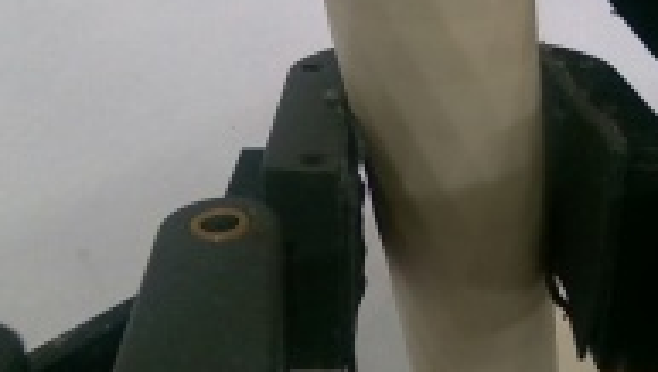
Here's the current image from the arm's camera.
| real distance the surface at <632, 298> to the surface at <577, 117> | 2.1 cm |
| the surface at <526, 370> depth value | 10.0 cm |
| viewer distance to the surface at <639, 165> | 7.3 cm |
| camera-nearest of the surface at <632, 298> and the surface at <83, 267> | the surface at <632, 298> |
